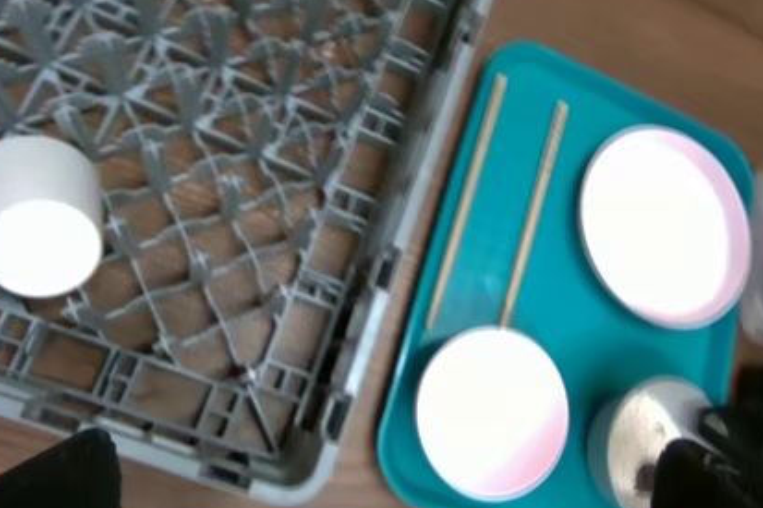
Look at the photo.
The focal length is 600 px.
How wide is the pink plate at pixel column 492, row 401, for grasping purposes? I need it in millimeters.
about 116 mm
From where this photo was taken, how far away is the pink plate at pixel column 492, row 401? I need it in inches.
about 18.1 in
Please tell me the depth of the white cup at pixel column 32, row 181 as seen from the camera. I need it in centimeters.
about 31.6 cm
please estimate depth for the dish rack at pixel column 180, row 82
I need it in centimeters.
about 40.9 cm
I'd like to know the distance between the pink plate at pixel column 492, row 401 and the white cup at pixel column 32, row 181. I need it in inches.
about 13.4 in
